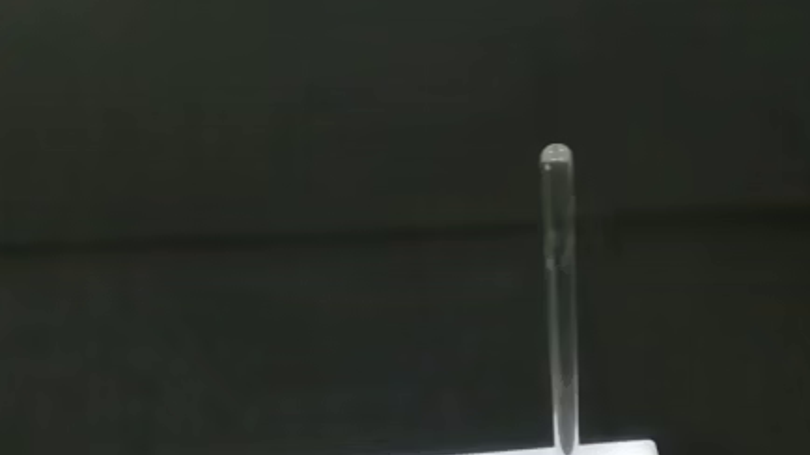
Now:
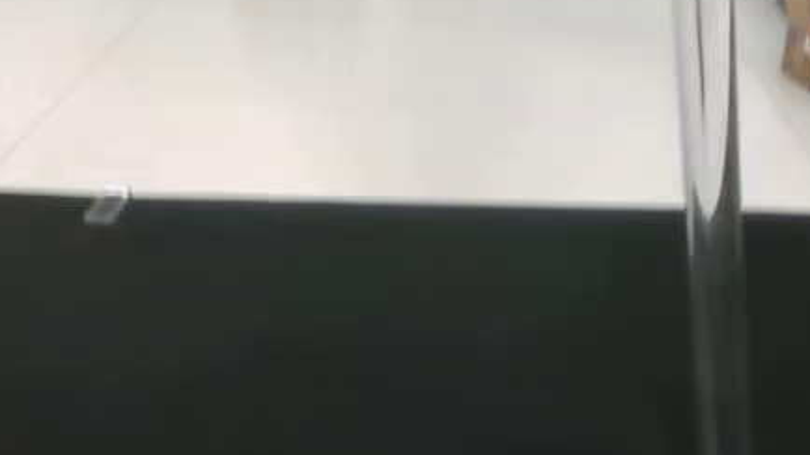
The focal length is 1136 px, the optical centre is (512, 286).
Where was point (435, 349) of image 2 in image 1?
[342, 62]
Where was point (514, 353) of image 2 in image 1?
[412, 62]
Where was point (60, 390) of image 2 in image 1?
[12, 123]
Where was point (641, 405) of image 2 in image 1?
[523, 110]
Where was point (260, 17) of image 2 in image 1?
out of view
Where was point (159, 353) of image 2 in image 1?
[92, 79]
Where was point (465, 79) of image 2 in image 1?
out of view
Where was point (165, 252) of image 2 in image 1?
out of view
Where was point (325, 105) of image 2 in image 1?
out of view
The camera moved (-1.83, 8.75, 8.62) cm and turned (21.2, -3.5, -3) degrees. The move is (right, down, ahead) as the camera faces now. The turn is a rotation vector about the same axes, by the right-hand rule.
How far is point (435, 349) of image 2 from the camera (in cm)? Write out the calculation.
Match in image 1: (342, 62)
Lens distortion: small
Corrected for the turn = (342, 62) rotated by (-21.2, 3.5, 3) degrees = (415, 481)
Parallax in y = 481 - 349 = 132 px
Pixels from centre = 481 - 286 = 195 px
Depth = (focal length × move down - pixels from centre × move ahead) / parallax = (1136 × 8.75 - 195 × 8.62) / 132 = (9940 - 1680.9) / 132 = 8259.1 / 132 = 62.6 cm
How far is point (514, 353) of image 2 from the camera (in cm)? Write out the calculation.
Match in image 1: (412, 62)
Lens distortion: small
Corrected for the turn = (412, 62) rotated by (-21.2, 3.5, 3) degrees = (483, 484)
Parallax in y = 484 - 353 = 131 px
Pixels from centre = 484 - 286 = 198 px
Depth = (focal length × move down - pixels from centre × move ahead) / parallax = (1136 × 8.75 - 198 × 8.62) / 131 = (9940 - 1706.76) / 131 = 8233.24 / 131 = 62.8 cm
